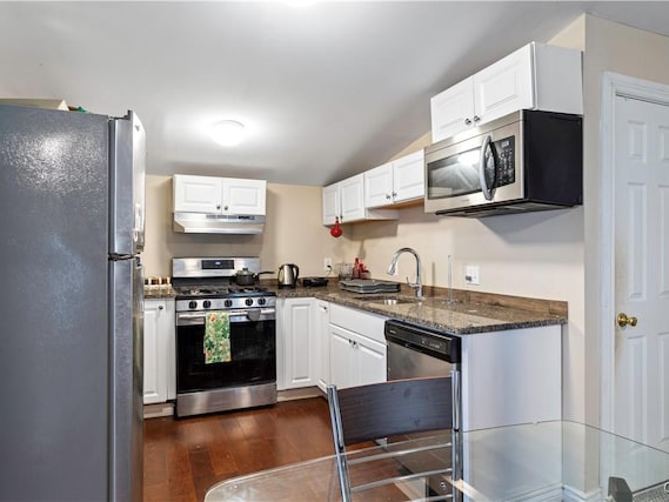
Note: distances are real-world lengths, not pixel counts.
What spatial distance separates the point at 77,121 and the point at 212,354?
2132 millimetres

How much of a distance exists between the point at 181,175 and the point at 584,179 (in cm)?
293

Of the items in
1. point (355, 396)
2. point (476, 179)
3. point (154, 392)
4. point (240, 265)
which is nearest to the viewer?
point (355, 396)

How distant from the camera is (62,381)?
1.43 meters

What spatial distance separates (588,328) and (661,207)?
2.62ft

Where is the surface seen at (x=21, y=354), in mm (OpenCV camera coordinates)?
(-1009, 334, 1390)

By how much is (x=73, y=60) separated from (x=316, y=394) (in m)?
2.91

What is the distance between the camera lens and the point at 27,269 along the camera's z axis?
140cm

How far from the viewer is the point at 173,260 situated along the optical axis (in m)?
3.79

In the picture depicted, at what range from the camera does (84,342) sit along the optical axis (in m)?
1.46

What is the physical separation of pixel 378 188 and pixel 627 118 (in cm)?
166

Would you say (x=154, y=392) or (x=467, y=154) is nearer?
(x=467, y=154)

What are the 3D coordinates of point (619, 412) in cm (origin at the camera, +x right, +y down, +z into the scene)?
(138, 78, 209)

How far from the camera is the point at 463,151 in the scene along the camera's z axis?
2.17 m

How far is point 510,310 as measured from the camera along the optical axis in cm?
233

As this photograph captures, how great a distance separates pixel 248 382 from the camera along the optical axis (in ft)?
11.0

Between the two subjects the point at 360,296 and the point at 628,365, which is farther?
the point at 360,296

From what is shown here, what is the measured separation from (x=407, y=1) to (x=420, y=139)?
4.68ft

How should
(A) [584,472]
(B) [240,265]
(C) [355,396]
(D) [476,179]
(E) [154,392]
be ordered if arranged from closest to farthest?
1. (C) [355,396]
2. (A) [584,472]
3. (D) [476,179]
4. (E) [154,392]
5. (B) [240,265]

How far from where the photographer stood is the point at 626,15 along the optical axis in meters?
2.02

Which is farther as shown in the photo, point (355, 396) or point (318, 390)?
point (318, 390)

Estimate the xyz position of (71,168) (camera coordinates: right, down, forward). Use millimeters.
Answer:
(-878, -274, 1437)

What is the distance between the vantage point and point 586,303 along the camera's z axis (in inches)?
77.6
